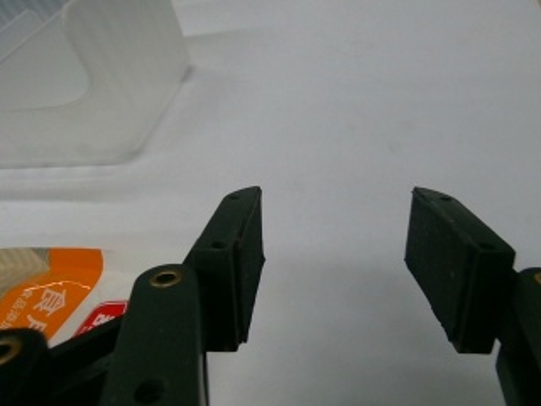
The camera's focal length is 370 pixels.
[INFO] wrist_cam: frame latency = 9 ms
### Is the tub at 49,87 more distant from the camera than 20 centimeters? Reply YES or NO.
YES

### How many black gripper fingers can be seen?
Two fingers

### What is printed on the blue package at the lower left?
The package at the lower left is orange rather than blue, and it has pale printed characters on it.

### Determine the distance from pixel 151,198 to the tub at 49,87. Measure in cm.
13.9 centimeters

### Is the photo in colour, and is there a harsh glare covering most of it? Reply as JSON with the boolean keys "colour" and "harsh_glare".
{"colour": true, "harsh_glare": false}

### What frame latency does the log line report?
The log line reports a frame latency of 9 ms.

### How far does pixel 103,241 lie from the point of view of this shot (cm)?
21.7 centimeters

